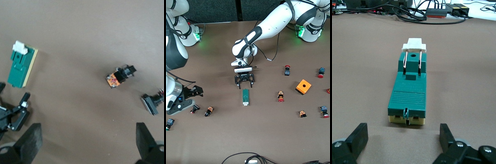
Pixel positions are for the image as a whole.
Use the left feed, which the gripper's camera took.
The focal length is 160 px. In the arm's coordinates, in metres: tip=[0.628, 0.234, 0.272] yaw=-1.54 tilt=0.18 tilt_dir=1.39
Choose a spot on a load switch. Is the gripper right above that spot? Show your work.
Load switch: at (20, 66)
Spot straight below the gripper: (111, 84)
Error right in the picture ≈ -0.252 m
Error up in the picture ≈ 0.047 m
Picture right, in the arm's axes = (cos(yaw), sin(yaw)) = (cos(-1.54), sin(-1.54)) = (0.031, -1.000)
Picture up, in the arm's axes = (-sin(yaw), cos(yaw)) = (1.000, 0.031)
Move = error right * picture right + error up * picture up = -0.252 * (0.031, -1.000) + 0.047 * (1.000, 0.031) = (0.039, 0.253) m
Goal = tip + move = (0.628, 0.234) + (0.039, 0.253) = (0.667, 0.487) m
Length of the move = sqrt(0.039^2 + 0.253^2) = 0.256 m
Lined up (within 0.02 m)? 0.256 >= 0.02, so no
